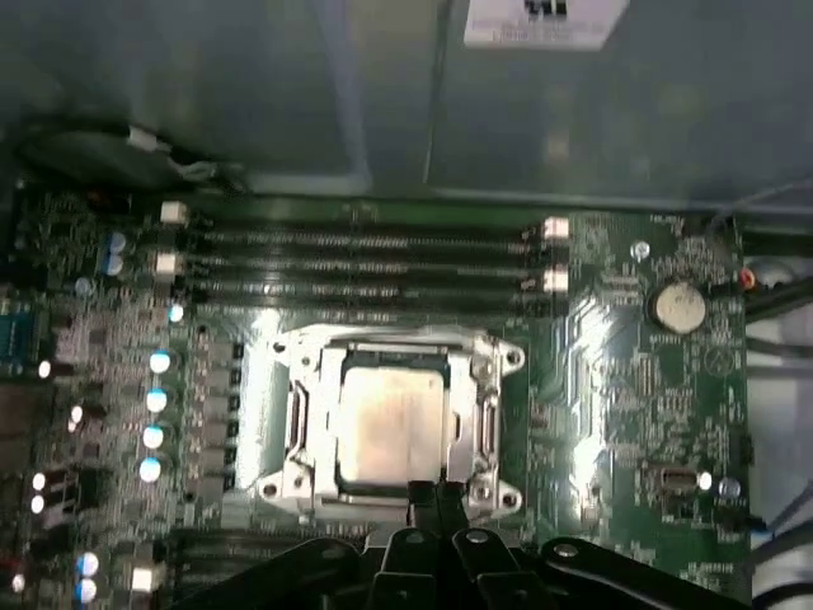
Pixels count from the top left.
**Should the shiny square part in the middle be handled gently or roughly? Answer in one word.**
Gently

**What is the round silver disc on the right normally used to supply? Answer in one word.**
Power

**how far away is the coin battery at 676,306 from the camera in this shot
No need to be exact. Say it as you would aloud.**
Twenty centimetres.

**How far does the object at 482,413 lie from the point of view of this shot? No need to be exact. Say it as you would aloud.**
Twenty centimetres.

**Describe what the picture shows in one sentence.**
A dark gripper reaches over a green computer motherboard with a processor in a metal frame, long black memory slots and a coin battery.

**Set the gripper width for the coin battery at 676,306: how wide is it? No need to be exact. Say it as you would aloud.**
Two centimetres.

